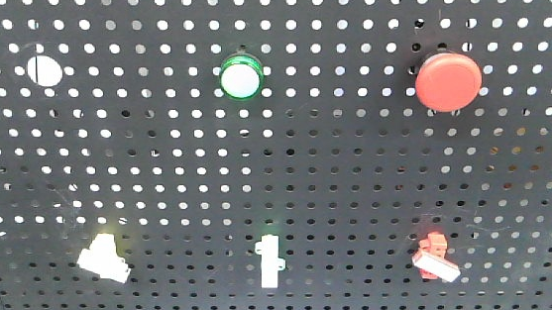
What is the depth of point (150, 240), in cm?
38.2
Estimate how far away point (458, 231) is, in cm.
37.8
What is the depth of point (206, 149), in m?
0.340
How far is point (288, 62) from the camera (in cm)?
31.2
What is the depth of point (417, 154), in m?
0.344
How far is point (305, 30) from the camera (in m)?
0.302
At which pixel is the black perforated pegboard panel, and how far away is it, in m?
(204, 89), 0.320 m
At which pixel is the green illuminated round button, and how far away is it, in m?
(241, 75), 0.302 m
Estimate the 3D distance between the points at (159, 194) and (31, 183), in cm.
9.4
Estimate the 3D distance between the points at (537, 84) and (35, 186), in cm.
36.0
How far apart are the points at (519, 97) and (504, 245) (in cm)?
13.2
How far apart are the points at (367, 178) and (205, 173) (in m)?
0.116
